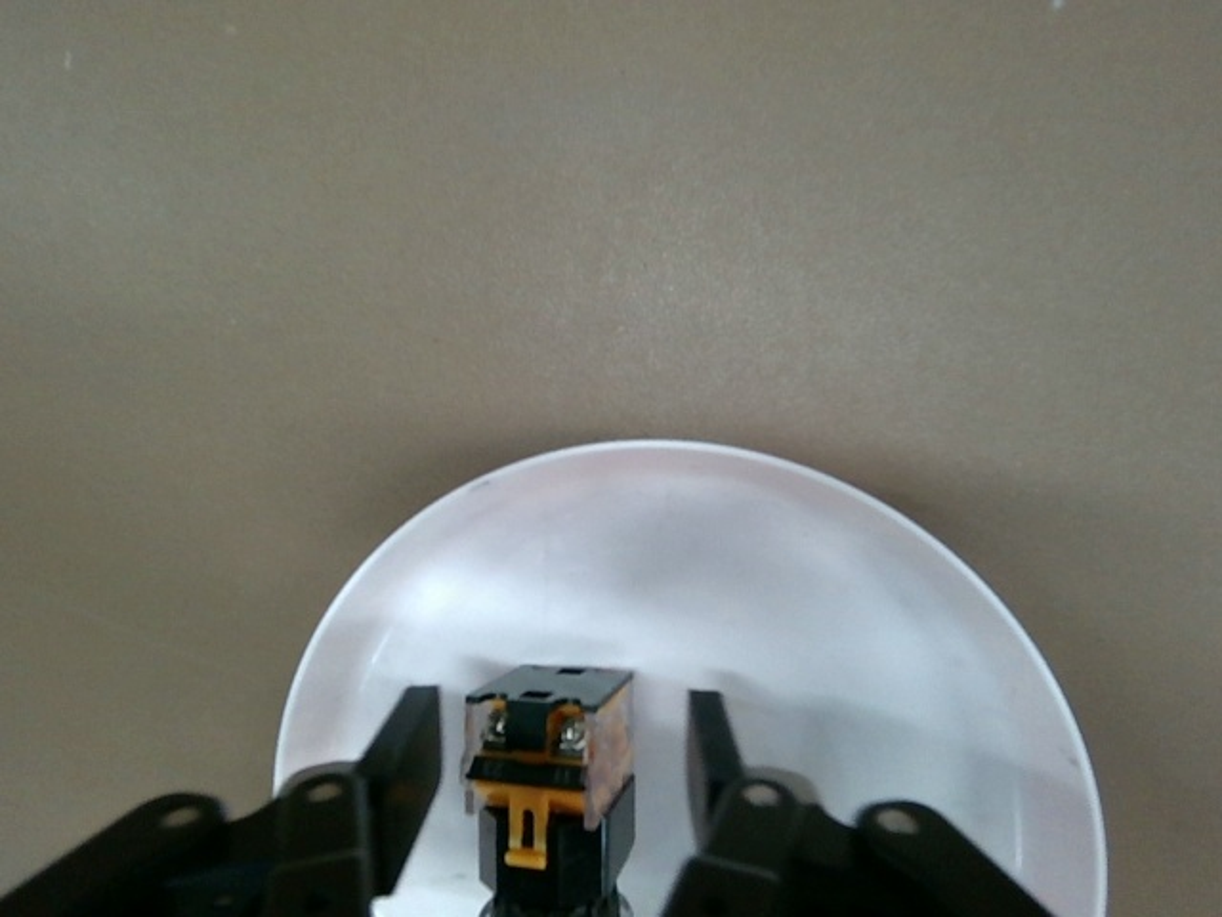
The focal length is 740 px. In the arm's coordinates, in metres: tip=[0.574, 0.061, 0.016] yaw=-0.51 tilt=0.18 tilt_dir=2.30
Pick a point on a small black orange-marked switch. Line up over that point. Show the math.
Small black orange-marked switch: at (550, 765)
Where the gripper would land: (567, 730)
Gap right in the picture ~ 0.001 m
Gap up in the picture ~ 0.000 m
Picture right, in the arm's axes = (cos(yaw), sin(yaw)) = (cos(-0.51), sin(-0.51)) = (0.873, -0.488)
Picture up, in the arm's axes = (-sin(yaw), cos(yaw)) = (0.488, 0.873)
Move = gap right * picture right + gap up * picture up = 0.001 * (0.873, -0.488) + 0.000 * (0.488, 0.873) = (0.001, 0.000) m
Target = tip + move = (0.574, 0.061) + (0.001, 0.000) = (0.575, 0.061) m
Length of the move = sqrt(0.001**2 + 0.000**2) = 0.001 m
Lined up before the move (within 0.02 m)? 0.001 < 0.02, so yes
